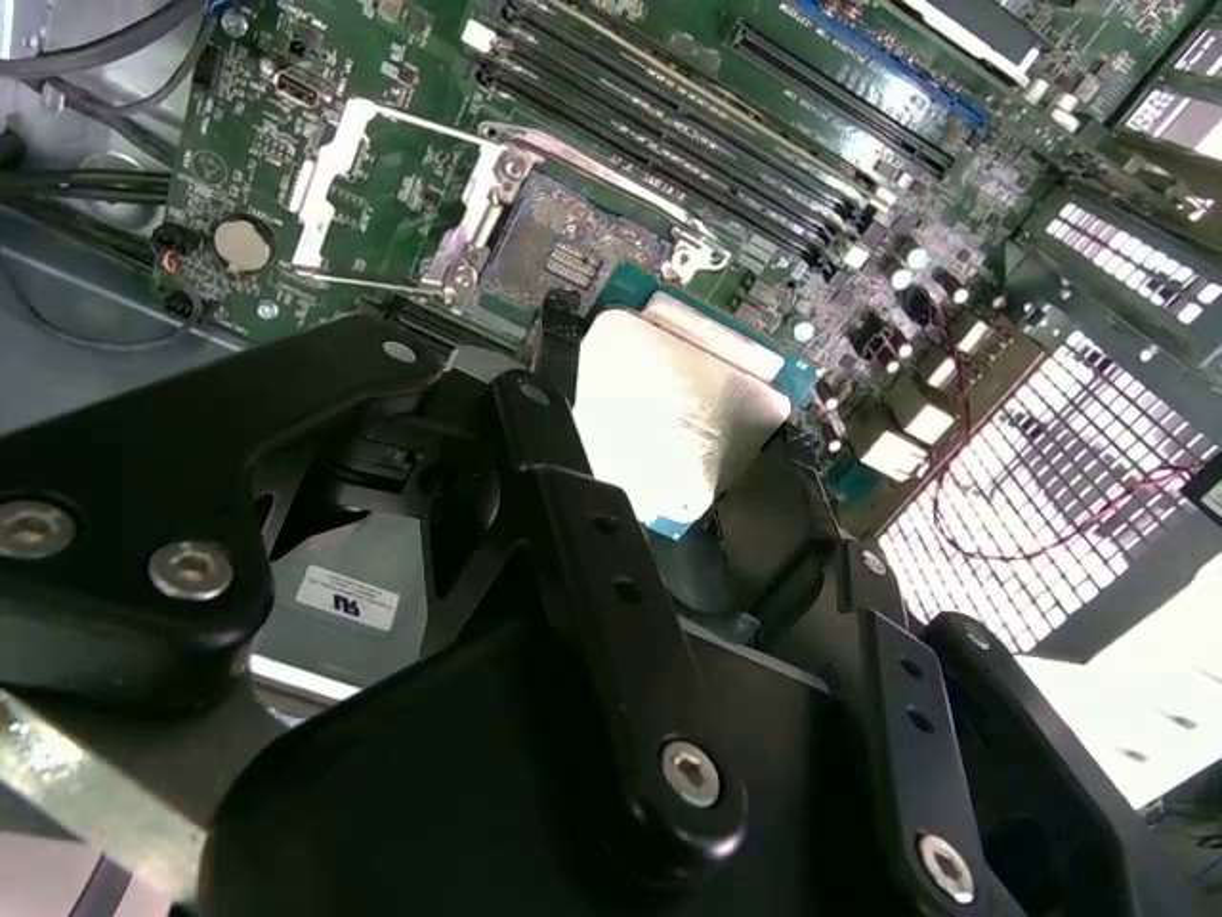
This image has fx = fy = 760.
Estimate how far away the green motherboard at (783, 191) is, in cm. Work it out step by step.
Real size: about 32.4 cm
Edge pixels: (172, 191), (1152, 191)
Apparent size = 1152 - 172 = 980 px
Depth = focal length * real size / apparent size = 760 * 32.4 / 980 = 25.1 cm
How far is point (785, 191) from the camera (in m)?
0.275
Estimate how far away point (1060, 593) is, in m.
0.232
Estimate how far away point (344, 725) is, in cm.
6.0
